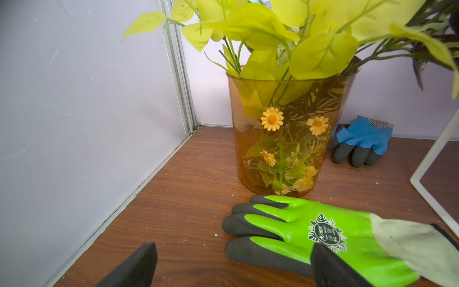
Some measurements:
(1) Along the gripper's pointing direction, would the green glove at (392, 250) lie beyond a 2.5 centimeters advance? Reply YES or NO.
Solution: YES
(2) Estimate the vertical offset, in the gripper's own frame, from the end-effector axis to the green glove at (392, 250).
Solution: down by 7.7 centimeters
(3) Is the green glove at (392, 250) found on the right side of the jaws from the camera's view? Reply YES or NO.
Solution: YES
